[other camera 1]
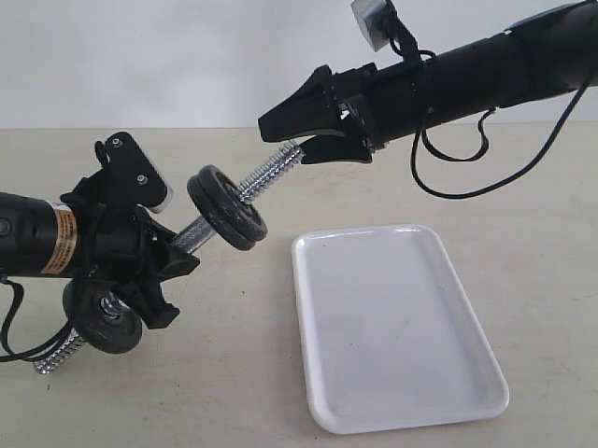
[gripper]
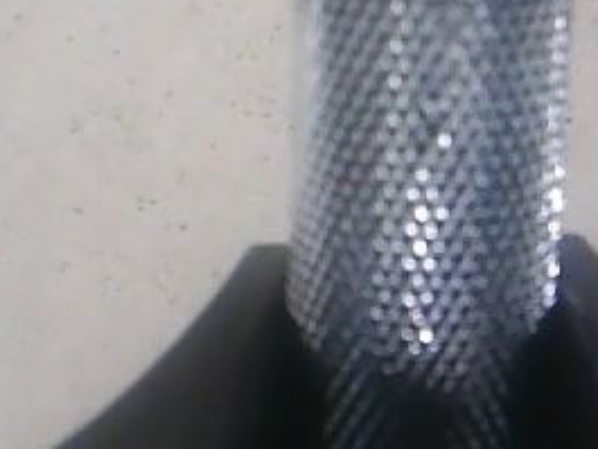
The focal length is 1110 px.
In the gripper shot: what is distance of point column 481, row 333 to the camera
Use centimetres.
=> ~9.7 cm
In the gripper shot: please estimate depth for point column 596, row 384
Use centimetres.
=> ~9.0 cm
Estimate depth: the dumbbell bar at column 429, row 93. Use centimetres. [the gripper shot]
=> ~9.1 cm
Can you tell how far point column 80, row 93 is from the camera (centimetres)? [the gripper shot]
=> ~27.8 cm
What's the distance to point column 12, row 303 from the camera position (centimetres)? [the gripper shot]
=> ~26.5 cm
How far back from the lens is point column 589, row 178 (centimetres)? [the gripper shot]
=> ~22.7 cm
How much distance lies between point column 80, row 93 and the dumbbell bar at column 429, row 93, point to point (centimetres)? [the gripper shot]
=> ~19.9 cm
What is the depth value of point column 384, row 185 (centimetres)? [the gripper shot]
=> ~9.4 cm
